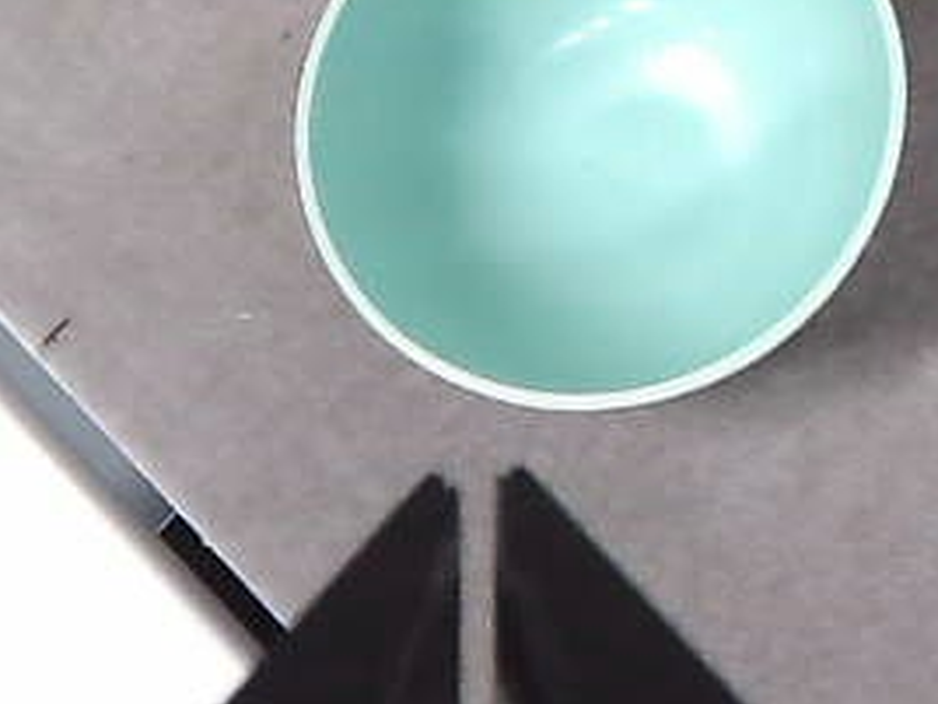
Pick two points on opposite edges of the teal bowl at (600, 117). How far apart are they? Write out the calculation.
True size ≈ 11.9 cm
Opposite edges: (295, 119), (908, 119)
Size in pixels = 908 − 295 = 613 px
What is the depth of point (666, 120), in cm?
35.4
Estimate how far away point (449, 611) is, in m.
0.10
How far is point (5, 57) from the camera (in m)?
0.41
